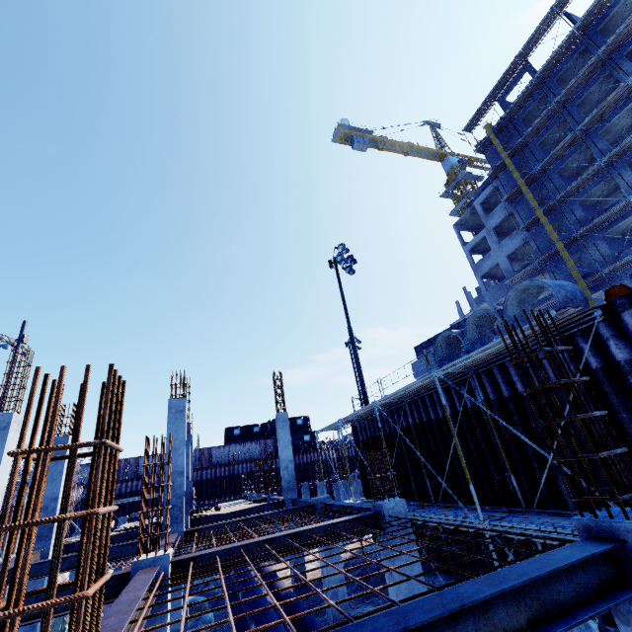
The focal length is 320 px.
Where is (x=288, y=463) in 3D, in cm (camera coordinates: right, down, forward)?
(-140, 760, 1627)

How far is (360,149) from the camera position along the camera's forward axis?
53.8 meters

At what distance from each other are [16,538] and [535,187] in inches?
2042

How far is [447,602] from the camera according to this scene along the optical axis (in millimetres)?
2432

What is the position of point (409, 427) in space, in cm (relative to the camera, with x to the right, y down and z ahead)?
(403, 479, 1363)

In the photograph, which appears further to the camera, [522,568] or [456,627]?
[522,568]

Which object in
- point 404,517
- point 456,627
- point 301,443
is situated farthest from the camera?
point 301,443

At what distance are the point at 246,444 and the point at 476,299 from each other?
199ft

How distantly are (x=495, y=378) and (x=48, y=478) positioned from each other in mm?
17706

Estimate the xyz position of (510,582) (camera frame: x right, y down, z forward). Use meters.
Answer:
(1.59, 2.18, 2.59)

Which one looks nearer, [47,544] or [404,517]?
[404,517]

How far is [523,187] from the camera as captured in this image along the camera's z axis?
102 ft

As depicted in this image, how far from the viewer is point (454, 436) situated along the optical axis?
29.0 ft

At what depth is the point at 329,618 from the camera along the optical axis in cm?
1019

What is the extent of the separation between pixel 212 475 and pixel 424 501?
3058 centimetres

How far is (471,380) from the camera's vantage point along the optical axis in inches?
407

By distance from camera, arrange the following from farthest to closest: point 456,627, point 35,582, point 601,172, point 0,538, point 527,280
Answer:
point 601,172, point 35,582, point 527,280, point 456,627, point 0,538

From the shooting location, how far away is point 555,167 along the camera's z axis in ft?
100

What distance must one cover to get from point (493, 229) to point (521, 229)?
5.06m

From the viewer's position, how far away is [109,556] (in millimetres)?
9258

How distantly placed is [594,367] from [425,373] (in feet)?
34.9

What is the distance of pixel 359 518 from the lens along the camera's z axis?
23.5ft

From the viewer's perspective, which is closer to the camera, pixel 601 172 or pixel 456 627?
pixel 456 627
